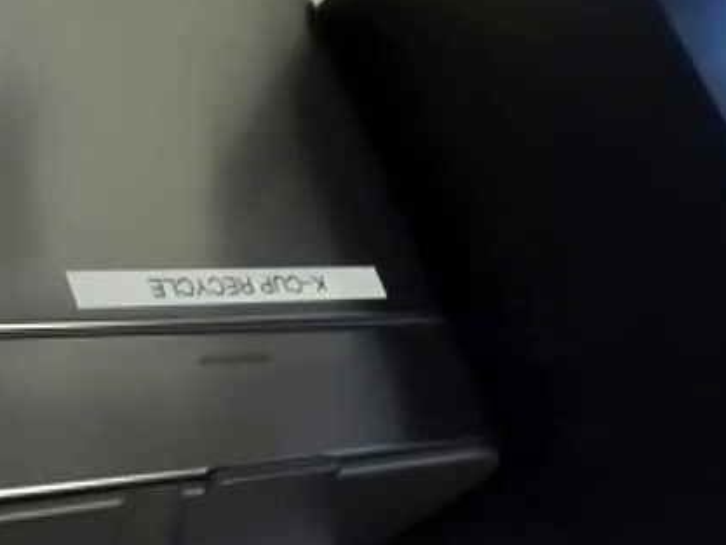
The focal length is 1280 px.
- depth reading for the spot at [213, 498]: 355 mm
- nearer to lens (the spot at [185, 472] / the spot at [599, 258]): the spot at [185, 472]
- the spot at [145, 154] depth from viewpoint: 401 mm
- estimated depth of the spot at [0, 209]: 356 mm
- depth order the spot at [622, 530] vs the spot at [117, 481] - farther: the spot at [622, 530]
